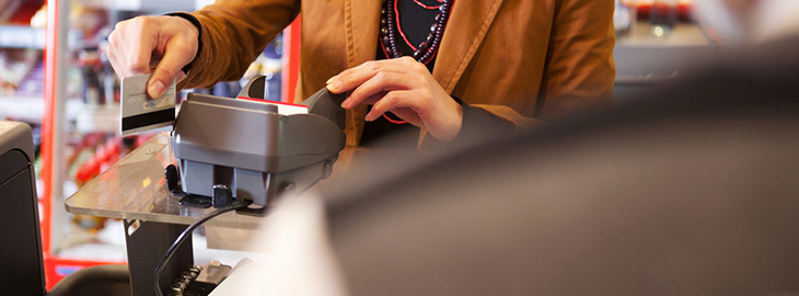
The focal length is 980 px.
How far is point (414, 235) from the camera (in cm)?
48.2
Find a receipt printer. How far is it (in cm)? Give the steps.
Pixel: (255, 145)
Endpoints: (174, 154), (343, 134)
Apparent span = sqrt((343 - 174)^2 + (154 - 134)^2) = 170 px
True span: about 16.0 cm
Distance = focal length * true span / apparent span = 980 * 16.0 / 170 = 92.2 cm
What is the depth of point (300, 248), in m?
0.50
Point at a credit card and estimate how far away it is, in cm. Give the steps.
Pixel: (145, 106)
Endpoints: (120, 100), (174, 114)
Apparent span = sqrt((174 - 120)^2 + (114 - 100)^2) = 56 px
True span: about 5.4 cm
Distance = focal length * true span / apparent span = 980 * 5.4 / 56 = 94.5 cm
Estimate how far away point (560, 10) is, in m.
1.30
